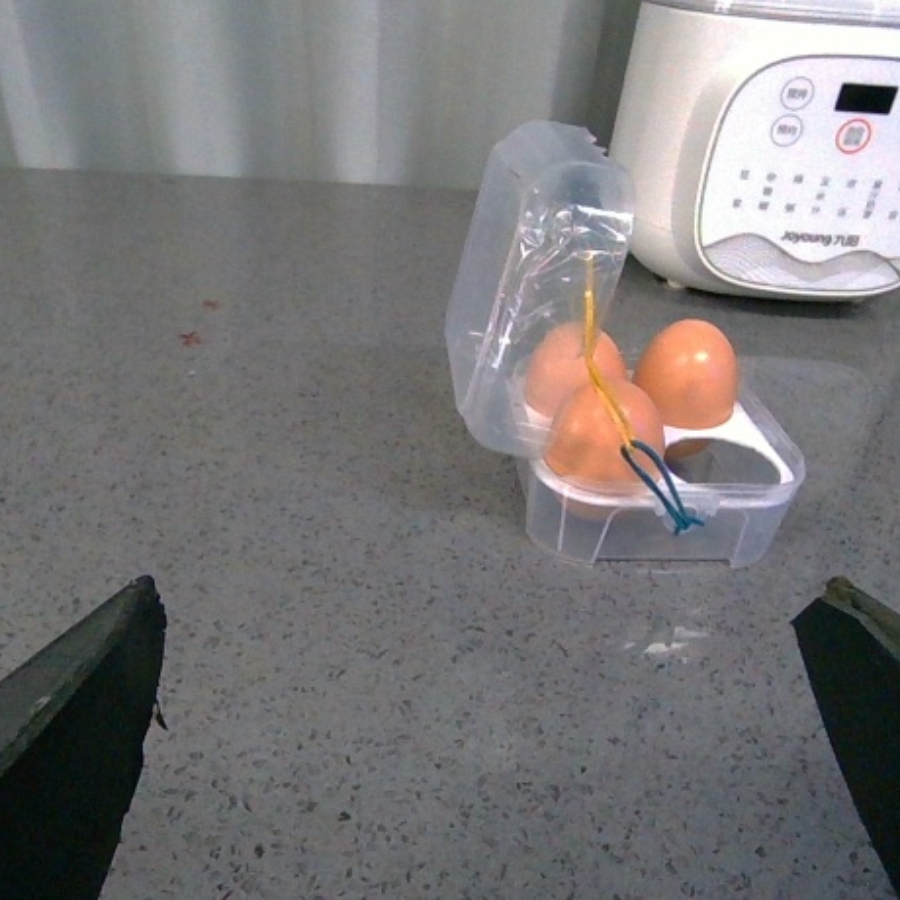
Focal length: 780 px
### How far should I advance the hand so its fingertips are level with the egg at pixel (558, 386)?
Around 16.3 centimetres forward.

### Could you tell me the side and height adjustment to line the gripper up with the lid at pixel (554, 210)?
That's 3.1 centimetres to the right and 1.7 centimetres up.

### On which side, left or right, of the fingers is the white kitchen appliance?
That's right.

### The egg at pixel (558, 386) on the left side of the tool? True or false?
False

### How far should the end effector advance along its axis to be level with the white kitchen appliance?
That'd be 37.6 centimetres.

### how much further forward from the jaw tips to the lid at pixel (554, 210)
14.4 centimetres.

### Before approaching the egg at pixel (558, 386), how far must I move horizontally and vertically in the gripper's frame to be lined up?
The alignment correction needed for the egg at pixel (558, 386) in gripper coordinates is 4.1 centimetres to the right and 4.7 centimetres down.

